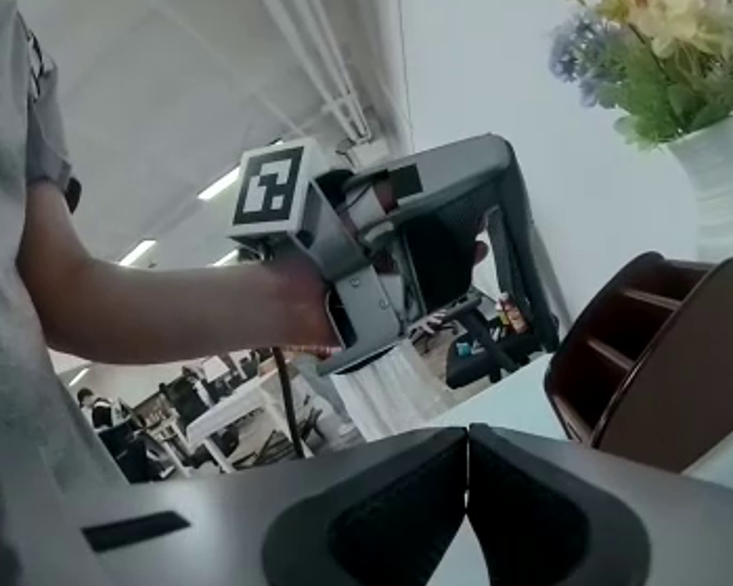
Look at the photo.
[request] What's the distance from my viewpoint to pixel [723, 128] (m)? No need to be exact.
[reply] Around 0.11 m.
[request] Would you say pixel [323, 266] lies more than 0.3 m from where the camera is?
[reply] no
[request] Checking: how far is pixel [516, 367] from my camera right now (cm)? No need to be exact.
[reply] 122 cm from the camera.
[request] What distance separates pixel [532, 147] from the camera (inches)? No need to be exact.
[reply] Its depth is about 33 in.
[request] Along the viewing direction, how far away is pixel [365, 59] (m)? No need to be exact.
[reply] Pixel [365, 59] sits about 3.06 m away.
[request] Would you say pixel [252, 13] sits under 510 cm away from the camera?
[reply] yes
